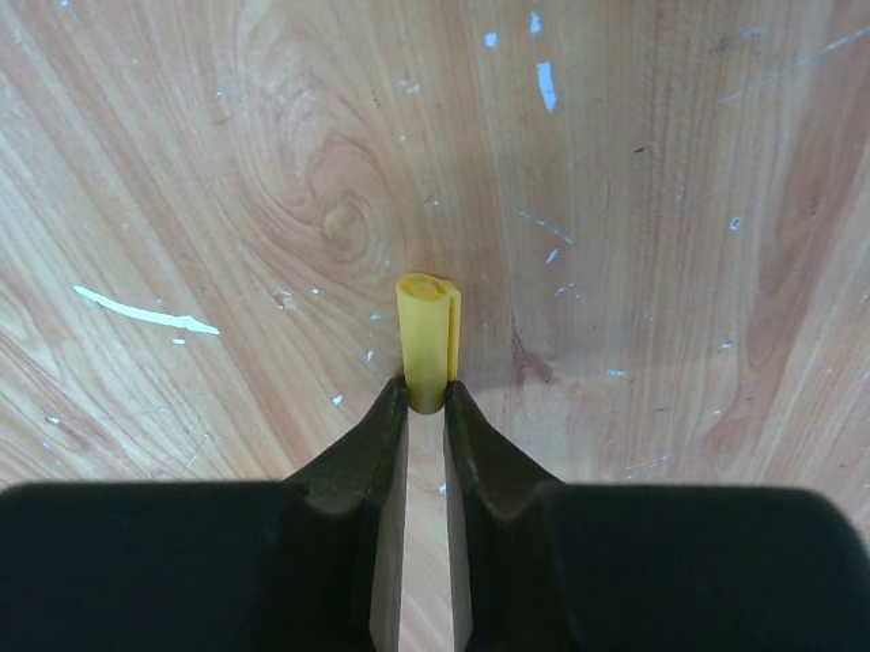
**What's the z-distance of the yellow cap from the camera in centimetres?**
11.9 centimetres

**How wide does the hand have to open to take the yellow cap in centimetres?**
1.4 centimetres

